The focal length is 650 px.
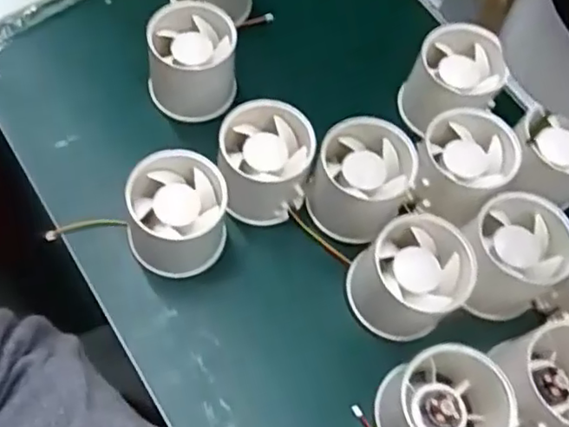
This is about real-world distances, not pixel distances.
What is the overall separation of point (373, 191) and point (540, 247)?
0.303 feet

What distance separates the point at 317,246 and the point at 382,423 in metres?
0.102

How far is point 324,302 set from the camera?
366 mm

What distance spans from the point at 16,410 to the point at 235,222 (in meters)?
0.160

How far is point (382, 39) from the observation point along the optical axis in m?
0.476

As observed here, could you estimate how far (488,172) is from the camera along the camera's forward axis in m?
0.368

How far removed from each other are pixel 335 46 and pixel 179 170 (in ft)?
0.595

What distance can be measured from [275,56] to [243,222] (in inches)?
5.63

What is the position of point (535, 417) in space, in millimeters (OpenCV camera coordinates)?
(118, 97, 317)

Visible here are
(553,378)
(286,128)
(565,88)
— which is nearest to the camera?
(565,88)

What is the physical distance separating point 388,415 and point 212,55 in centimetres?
22.3

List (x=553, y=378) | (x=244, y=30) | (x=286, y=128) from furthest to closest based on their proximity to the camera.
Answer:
(x=244, y=30) > (x=286, y=128) > (x=553, y=378)

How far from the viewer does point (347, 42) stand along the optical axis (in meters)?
0.471

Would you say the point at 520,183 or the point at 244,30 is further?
the point at 244,30

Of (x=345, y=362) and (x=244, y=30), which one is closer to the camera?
(x=345, y=362)

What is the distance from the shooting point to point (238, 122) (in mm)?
363

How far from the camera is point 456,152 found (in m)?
0.373

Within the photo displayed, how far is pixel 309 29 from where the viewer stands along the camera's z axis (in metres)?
0.463

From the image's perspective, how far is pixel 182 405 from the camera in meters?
0.337

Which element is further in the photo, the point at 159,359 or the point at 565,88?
the point at 159,359

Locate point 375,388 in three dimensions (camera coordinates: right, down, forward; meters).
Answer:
(0.047, 0.092, 0.347)

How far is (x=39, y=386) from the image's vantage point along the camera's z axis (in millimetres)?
268

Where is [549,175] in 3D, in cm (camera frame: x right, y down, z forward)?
(14.3, -2.0, 36.3)
